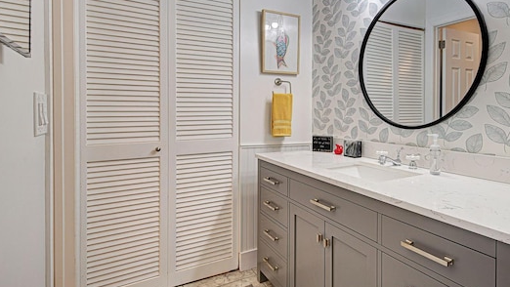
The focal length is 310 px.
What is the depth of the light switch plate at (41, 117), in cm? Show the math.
Edges: (41, 92), (41, 135)
Physical span ≈ 12.5 cm
Span in the image = 135 - 92 = 43 px
Depth = focal length × physical span / span in the image = 310 × 12.5 / 43 = 90.1 cm
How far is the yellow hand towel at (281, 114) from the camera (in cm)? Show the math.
Edges: (282, 92), (280, 136)
Physical span ≈ 33.9 cm
Span in the image = √((282 - 280)² + (136 - 92)²) = 44 px
Depth = focal length × physical span / span in the image = 310 × 33.9 / 44 = 238.8 cm
